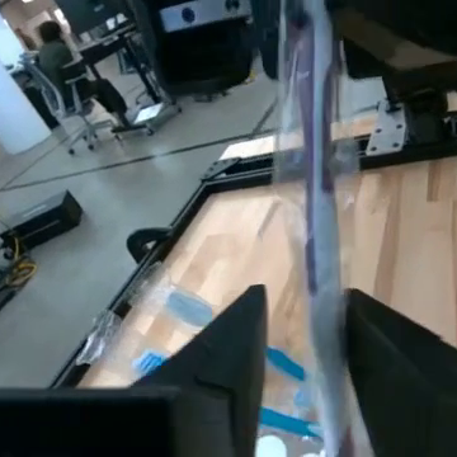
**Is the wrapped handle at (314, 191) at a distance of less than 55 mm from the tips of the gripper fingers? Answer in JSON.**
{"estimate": true}

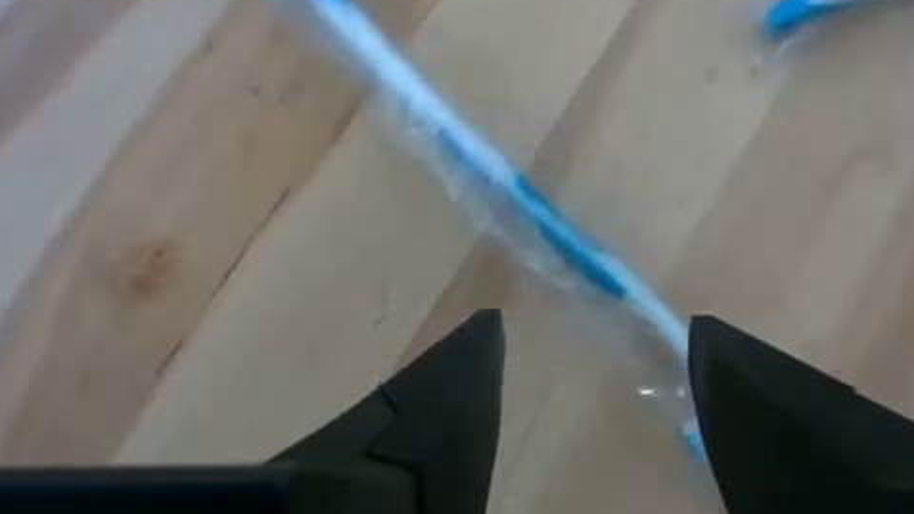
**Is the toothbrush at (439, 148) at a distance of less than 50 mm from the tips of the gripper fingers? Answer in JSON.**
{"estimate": false}

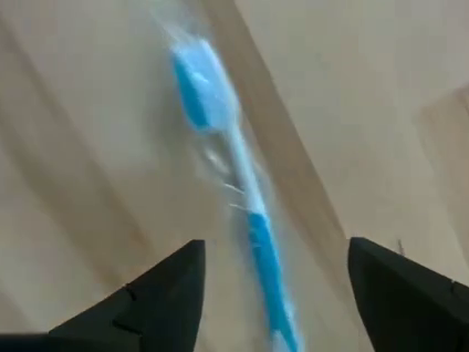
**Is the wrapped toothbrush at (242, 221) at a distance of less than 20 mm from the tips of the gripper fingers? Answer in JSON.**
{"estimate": false}

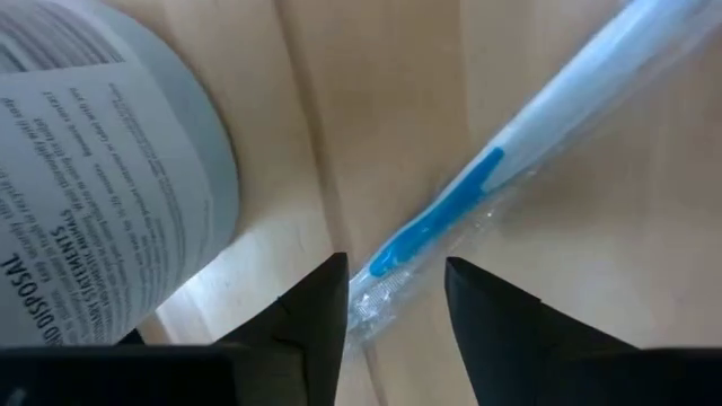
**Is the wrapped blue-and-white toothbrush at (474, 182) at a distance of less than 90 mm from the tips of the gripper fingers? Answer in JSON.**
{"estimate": true}

